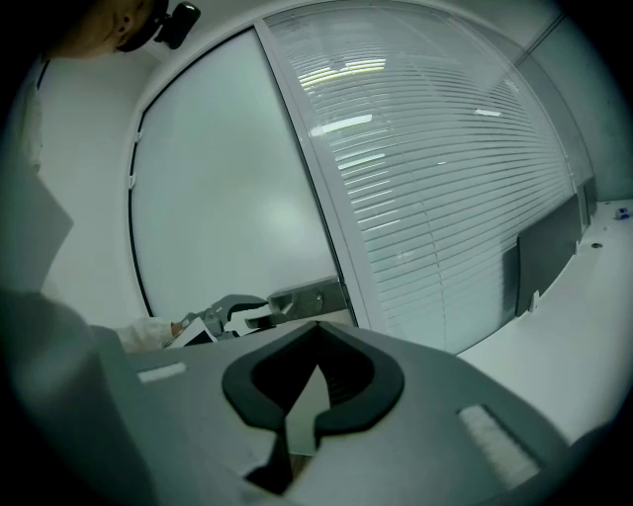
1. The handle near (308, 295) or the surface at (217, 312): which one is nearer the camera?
the surface at (217, 312)
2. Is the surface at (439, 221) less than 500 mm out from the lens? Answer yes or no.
yes
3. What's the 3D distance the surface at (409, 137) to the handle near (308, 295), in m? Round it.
0.41 m
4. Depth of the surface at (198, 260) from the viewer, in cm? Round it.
36 cm
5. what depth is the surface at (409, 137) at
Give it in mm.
251 mm
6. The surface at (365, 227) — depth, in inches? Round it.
11 in
